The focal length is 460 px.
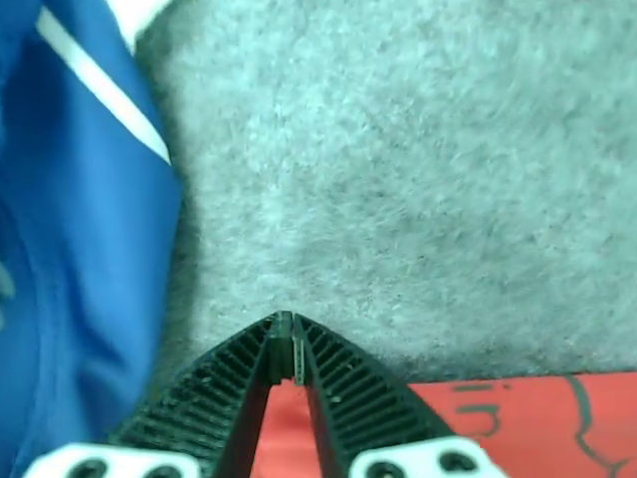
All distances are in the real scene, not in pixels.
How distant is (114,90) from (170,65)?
1.7cm

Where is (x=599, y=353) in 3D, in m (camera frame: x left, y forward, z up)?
(-0.087, 0.144, -0.036)

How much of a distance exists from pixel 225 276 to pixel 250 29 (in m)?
0.067

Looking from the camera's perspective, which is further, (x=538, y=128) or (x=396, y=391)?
(x=538, y=128)

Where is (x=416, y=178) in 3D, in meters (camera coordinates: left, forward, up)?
(-0.026, 0.123, 0.016)

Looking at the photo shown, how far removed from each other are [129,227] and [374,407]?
0.071m

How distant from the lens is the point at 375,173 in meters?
0.123

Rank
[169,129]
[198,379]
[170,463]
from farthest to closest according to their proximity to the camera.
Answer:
[169,129]
[198,379]
[170,463]

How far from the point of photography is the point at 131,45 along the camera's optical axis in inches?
4.11

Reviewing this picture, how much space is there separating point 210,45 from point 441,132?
0.062 meters

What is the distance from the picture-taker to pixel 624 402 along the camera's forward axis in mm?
126

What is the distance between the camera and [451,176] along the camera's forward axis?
12.3cm

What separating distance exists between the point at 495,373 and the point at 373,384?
70 mm

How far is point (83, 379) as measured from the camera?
0.369 feet

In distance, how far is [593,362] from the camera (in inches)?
5.72

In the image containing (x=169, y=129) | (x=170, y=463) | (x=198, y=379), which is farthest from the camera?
(x=169, y=129)

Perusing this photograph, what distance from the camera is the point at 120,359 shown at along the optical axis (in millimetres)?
119

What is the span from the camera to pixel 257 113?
11.7 cm

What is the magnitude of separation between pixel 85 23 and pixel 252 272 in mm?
74

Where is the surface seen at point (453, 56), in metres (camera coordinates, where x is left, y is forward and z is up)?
(-0.033, 0.112, 0.045)

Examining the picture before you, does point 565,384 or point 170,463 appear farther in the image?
point 565,384

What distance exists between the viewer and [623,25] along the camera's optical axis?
0.362ft

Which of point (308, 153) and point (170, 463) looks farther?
point (308, 153)
